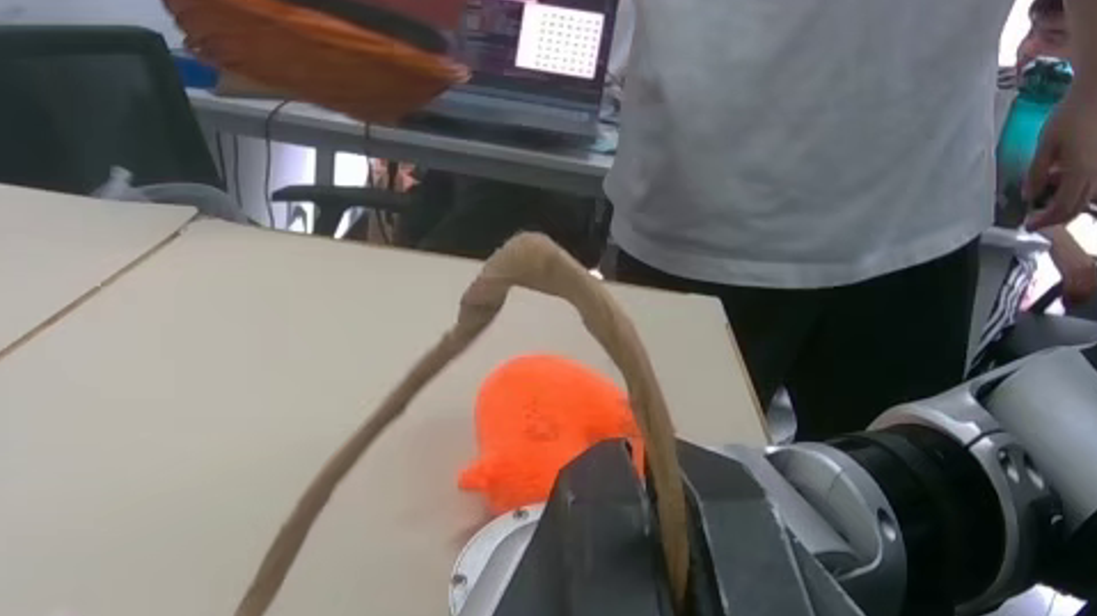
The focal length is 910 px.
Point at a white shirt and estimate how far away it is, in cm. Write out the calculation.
Pixel: (839, 53)
Edge pixels: (628, 67), (995, 67)
Size in pixels = 995 - 628 = 367 px
Real size ≈ 33.2 cm
Depth = focal length * real size / size in pixels = 910 * 33.2 / 367 = 82.3 cm
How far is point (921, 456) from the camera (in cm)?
27.4
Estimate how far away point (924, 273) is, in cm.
88.8
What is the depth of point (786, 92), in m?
0.811
